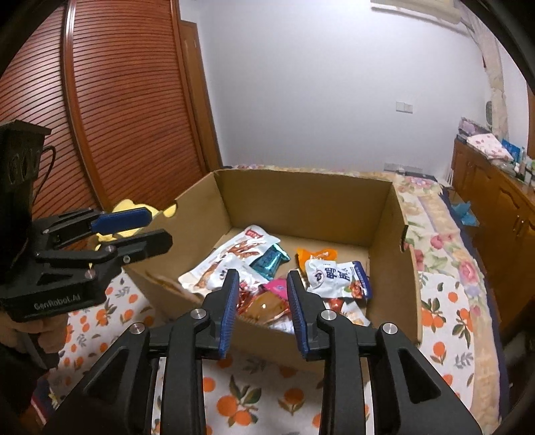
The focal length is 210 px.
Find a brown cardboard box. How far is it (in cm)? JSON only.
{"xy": [300, 176], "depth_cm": 30.5}
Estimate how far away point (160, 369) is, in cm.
19.0
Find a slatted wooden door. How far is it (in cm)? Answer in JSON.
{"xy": [117, 100], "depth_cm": 61.9}
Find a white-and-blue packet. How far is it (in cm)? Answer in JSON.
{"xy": [338, 278], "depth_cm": 24.0}
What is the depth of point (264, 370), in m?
0.188
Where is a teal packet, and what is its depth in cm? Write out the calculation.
Location: (269, 261)
Endpoints: (258, 273), (284, 251)
Span in the image = sqrt((284 - 258)^2 + (273 - 251)^2) = 34 px
Actual span: about 5.2 cm
Depth = focal length * actual span / span in the image = 210 * 5.2 / 34 = 32.1 cm
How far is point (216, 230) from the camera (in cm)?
37.8
